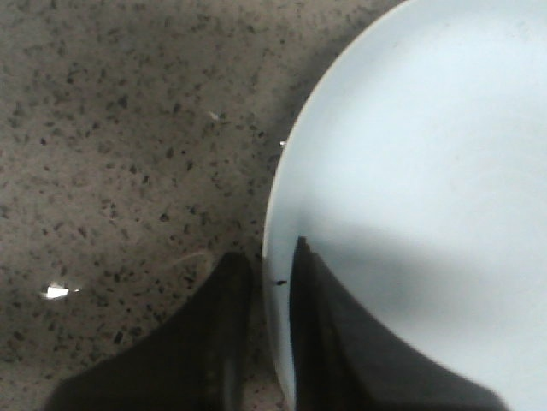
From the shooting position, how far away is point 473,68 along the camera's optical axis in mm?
152

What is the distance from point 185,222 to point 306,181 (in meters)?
0.041

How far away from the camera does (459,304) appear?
149mm

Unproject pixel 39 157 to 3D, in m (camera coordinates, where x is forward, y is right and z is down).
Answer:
(0.127, -0.070, -0.009)

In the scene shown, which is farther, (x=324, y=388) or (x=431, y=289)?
(x=431, y=289)

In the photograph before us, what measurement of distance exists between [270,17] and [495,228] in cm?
11.0

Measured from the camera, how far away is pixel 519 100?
156 millimetres

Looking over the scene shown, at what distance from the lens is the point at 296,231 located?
0.137 m

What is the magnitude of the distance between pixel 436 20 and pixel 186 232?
0.362 feet

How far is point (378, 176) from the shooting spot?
14.5cm

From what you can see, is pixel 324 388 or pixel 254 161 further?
pixel 254 161

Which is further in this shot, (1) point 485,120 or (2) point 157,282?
(1) point 485,120

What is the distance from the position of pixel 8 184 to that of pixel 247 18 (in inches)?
3.60

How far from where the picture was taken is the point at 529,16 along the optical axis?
152mm

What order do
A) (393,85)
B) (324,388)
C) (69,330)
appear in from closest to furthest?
(324,388)
(69,330)
(393,85)

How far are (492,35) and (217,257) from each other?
124 millimetres

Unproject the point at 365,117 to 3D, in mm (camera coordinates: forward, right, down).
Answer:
(144, 31, -24)

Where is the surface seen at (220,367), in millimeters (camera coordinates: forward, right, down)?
(78, -10, 33)

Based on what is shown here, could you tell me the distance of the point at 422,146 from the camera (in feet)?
0.488

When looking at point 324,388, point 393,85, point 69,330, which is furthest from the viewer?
point 393,85

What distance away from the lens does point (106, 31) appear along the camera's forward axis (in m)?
0.134

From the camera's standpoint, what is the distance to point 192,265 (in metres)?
0.133

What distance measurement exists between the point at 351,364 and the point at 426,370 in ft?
0.039
